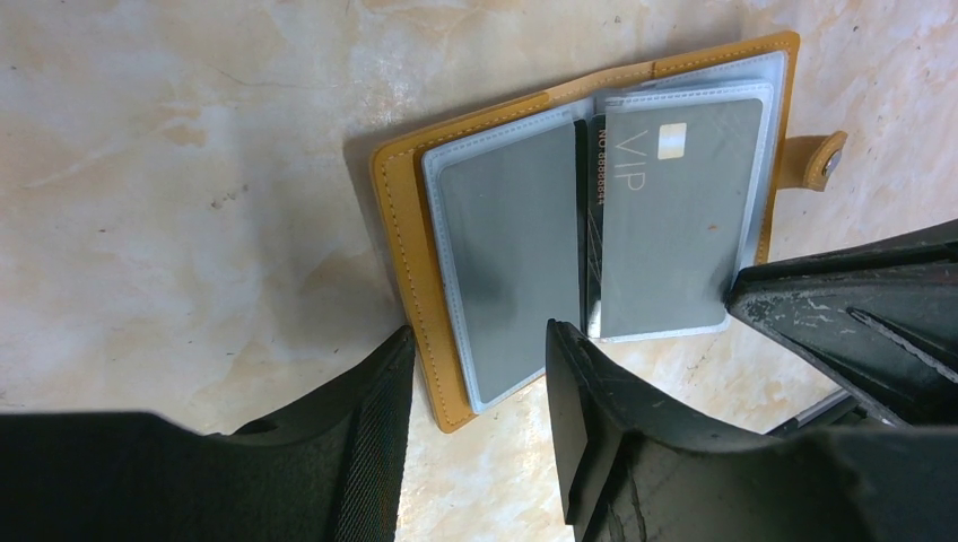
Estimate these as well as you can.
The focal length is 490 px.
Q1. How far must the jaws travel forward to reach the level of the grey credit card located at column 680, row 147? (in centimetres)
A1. 5 centimetres.

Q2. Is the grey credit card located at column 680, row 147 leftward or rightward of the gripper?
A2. Right.

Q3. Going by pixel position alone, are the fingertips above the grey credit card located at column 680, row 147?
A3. No.

